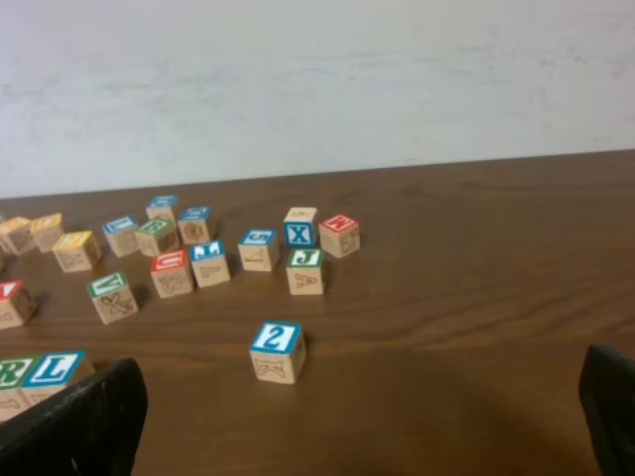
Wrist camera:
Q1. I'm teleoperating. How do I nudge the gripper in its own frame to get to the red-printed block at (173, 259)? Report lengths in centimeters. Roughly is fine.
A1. left by 17, down by 11, forward by 28

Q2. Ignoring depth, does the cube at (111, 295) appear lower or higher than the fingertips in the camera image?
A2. higher

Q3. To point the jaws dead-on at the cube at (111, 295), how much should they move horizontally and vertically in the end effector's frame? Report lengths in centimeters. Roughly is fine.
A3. left by 20, down by 12

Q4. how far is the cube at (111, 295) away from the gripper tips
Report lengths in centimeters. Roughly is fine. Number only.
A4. 33

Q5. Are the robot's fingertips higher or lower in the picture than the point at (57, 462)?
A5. higher

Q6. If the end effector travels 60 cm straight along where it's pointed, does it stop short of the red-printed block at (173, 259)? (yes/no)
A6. no

